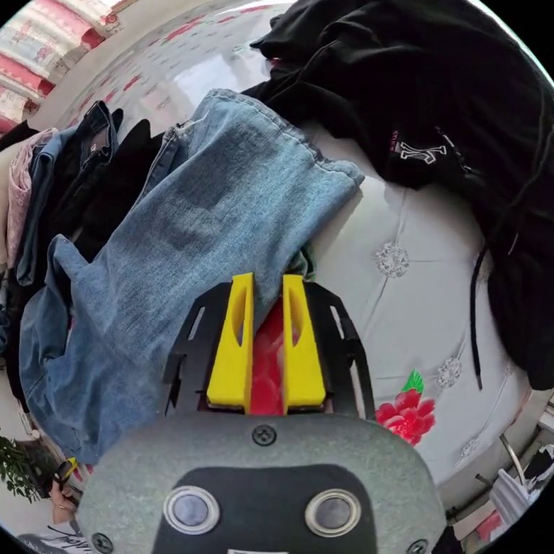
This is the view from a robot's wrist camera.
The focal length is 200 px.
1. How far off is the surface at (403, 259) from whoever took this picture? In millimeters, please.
About 185 millimeters.
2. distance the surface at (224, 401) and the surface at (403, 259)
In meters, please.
roughly 0.204 meters
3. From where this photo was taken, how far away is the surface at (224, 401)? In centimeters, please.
Close to 5.7 centimeters.
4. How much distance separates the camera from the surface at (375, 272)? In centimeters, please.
That's 19.0 centimeters.
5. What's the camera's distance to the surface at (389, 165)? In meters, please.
Its depth is about 0.181 meters.
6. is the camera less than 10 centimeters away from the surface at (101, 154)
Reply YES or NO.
NO
